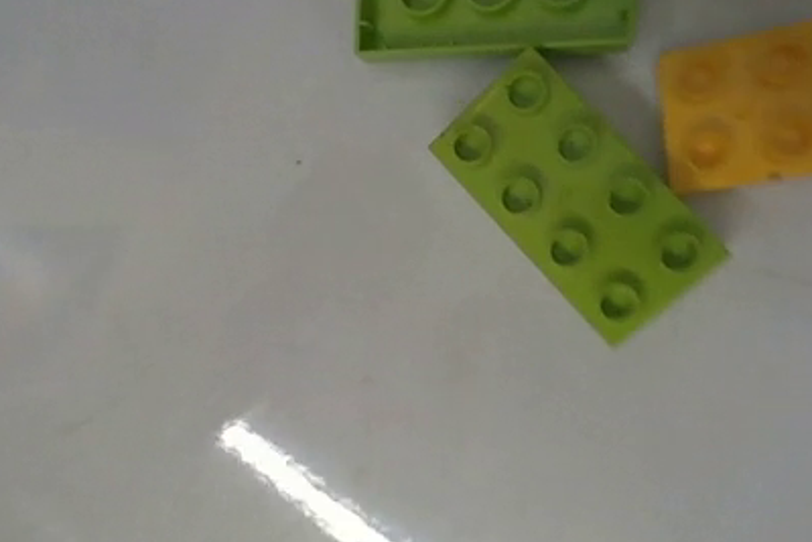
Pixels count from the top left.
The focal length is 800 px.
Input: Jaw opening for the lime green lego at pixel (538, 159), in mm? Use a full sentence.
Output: To grasp the lime green lego at pixel (538, 159), the gripper must open about 31 millimeters.
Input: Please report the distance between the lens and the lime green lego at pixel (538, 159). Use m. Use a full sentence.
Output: Looking through the camera, the lime green lego at pixel (538, 159) is about 0.180 meters away.
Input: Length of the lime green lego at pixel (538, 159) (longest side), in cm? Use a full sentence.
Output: The real-world length of the lime green lego at pixel (538, 159) comes to approximately 6.2 centimeters.
